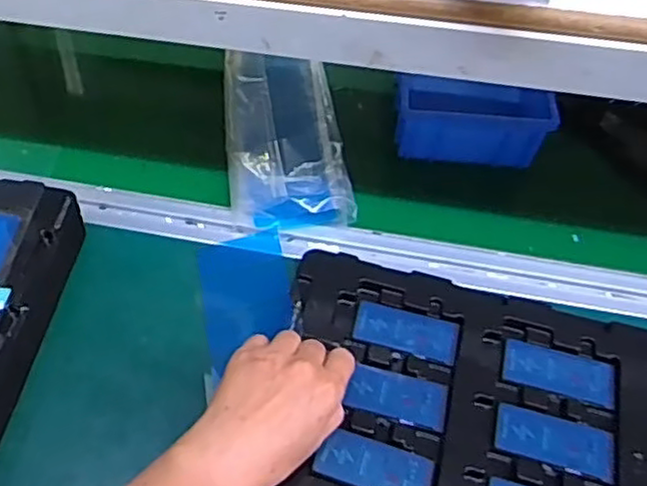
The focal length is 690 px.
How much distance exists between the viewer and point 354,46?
1.540 feet

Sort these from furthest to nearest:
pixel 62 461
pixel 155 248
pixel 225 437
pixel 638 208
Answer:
1. pixel 638 208
2. pixel 155 248
3. pixel 62 461
4. pixel 225 437

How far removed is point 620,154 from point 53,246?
509 millimetres

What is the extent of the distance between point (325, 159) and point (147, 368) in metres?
0.255

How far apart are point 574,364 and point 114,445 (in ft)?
1.103

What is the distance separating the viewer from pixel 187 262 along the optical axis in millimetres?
579

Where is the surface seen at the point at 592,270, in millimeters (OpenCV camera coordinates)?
(221, 23, 616)

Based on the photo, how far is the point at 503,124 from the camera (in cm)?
63.2

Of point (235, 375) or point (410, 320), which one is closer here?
point (235, 375)

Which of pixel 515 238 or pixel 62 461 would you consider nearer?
pixel 62 461

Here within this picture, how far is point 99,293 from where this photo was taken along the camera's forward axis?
1.808 feet

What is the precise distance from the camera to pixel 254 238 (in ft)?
1.955

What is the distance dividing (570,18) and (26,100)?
2.384 feet

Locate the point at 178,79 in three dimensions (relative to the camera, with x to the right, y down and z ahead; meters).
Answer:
(-0.213, -0.239, 1.000)

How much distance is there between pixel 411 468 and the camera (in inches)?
18.62

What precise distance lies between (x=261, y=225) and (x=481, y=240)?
193mm

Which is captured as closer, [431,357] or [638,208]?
[431,357]

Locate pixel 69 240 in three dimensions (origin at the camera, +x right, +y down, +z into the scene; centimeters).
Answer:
(-21.1, -0.2, 55.4)

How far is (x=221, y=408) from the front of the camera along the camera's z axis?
415mm

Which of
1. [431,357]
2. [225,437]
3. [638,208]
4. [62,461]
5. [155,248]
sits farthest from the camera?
[638,208]

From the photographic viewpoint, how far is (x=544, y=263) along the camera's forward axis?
613 millimetres

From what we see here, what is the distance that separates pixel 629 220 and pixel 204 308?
401 millimetres

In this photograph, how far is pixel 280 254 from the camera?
0.576 meters
